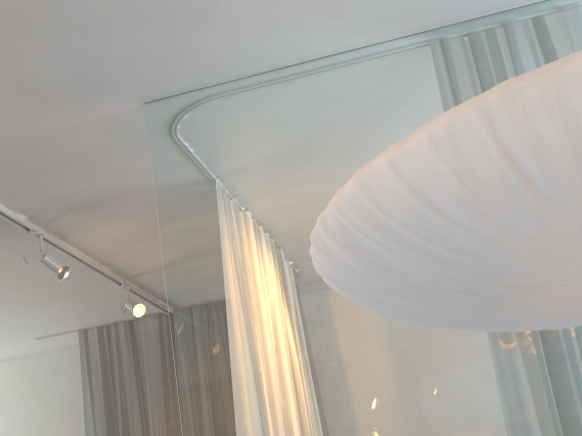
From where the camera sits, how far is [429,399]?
2979 mm

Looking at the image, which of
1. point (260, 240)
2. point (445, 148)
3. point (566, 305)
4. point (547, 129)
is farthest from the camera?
point (260, 240)

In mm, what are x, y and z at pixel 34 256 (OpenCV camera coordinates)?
(-1426, 214, 5012)

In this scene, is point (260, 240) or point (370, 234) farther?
point (260, 240)

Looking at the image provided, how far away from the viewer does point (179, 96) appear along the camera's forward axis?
3551mm

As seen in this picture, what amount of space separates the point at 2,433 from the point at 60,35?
4634 millimetres

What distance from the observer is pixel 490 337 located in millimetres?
2998

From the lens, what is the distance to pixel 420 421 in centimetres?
296

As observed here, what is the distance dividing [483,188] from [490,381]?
169 centimetres

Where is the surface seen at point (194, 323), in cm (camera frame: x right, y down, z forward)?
(-35, 38, 325)

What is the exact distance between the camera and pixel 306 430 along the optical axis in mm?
3040

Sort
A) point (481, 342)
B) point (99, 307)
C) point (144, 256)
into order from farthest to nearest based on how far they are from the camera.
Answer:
point (99, 307) > point (144, 256) > point (481, 342)

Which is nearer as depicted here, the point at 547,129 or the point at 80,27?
the point at 547,129

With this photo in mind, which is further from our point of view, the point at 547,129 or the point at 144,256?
the point at 144,256

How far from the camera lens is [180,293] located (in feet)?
10.8

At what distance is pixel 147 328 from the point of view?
6.45 meters

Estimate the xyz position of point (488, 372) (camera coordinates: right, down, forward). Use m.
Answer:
(0.65, 0.51, 2.97)

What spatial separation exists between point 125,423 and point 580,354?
4.09 meters

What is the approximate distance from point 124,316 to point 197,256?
3.29m

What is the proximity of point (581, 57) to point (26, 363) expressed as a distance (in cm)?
637

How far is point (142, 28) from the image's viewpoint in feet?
10.2

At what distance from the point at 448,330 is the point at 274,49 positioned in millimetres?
1202

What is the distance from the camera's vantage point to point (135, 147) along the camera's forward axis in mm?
3943
